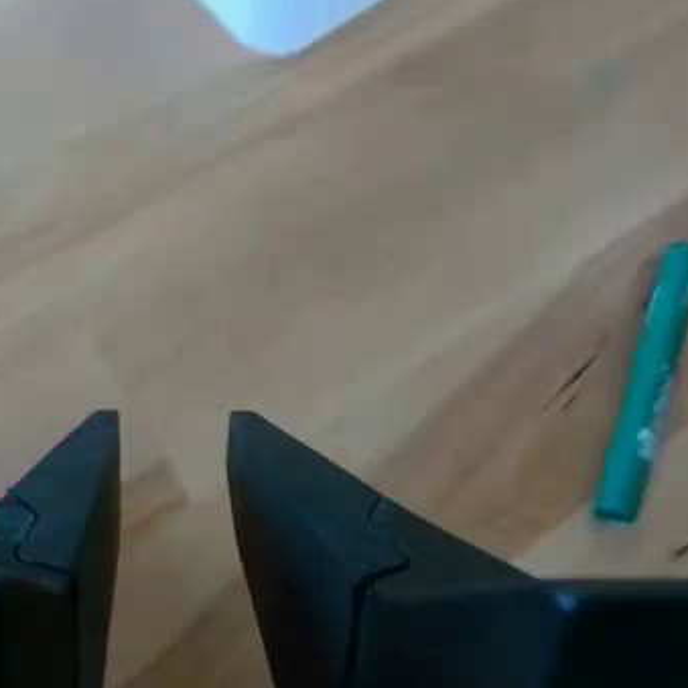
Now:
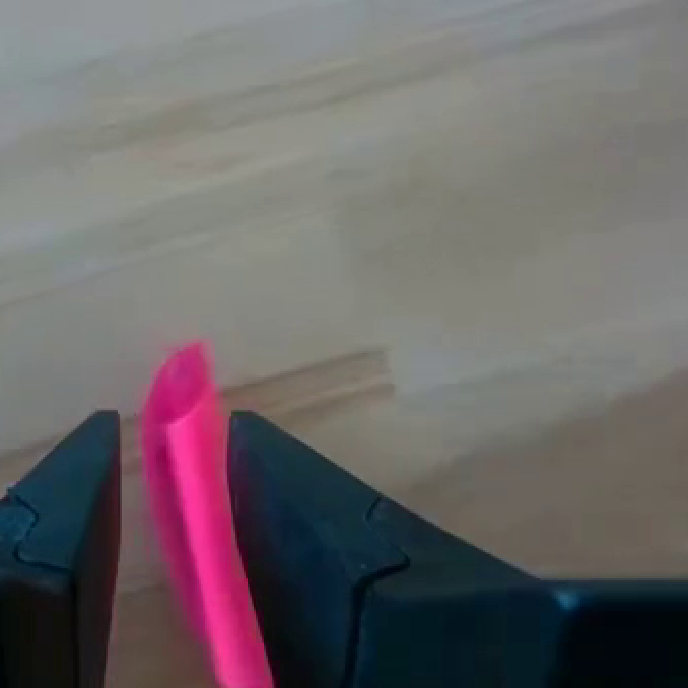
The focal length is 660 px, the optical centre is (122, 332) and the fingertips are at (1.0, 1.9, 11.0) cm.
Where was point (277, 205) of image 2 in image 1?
[41, 345]
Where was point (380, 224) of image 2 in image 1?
[140, 340]
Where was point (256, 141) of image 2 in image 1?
[10, 289]
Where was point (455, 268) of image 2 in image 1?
[217, 367]
